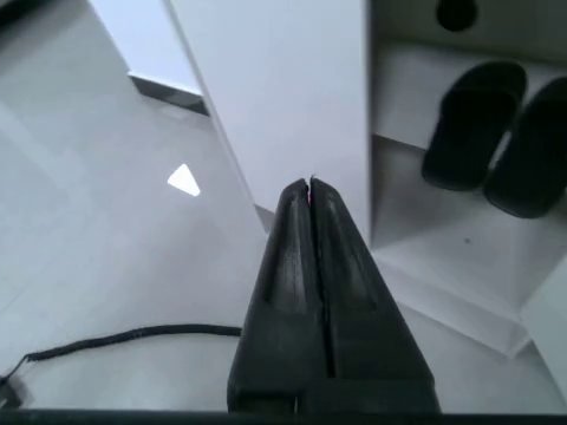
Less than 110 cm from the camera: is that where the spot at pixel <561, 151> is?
Yep.
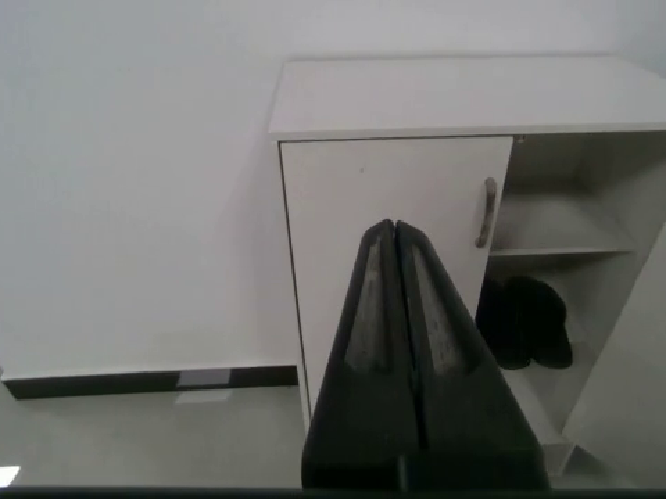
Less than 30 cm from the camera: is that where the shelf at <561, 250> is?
Nope.
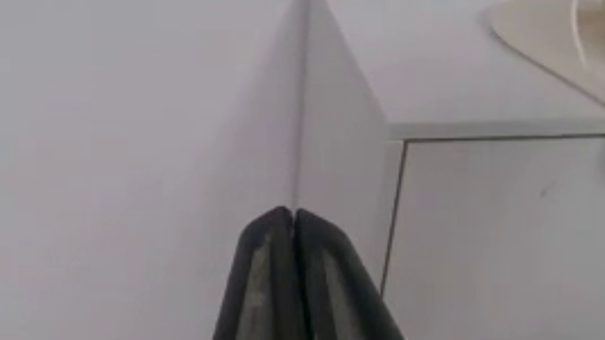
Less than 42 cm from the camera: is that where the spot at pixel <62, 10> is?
Nope.
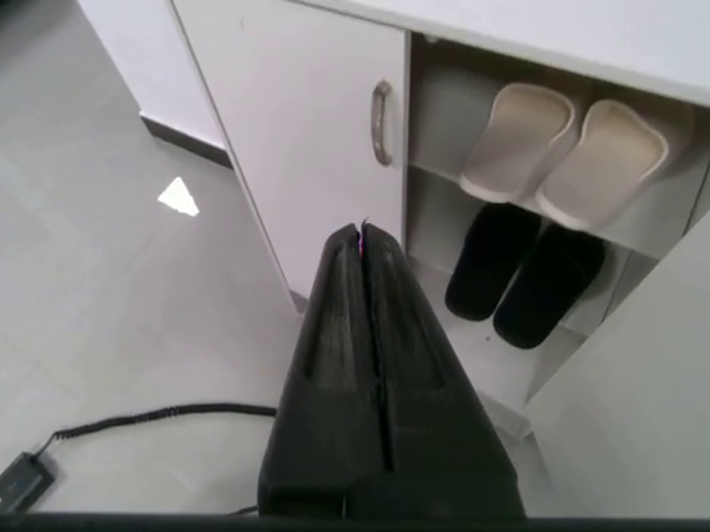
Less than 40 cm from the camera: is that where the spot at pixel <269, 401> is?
Nope.
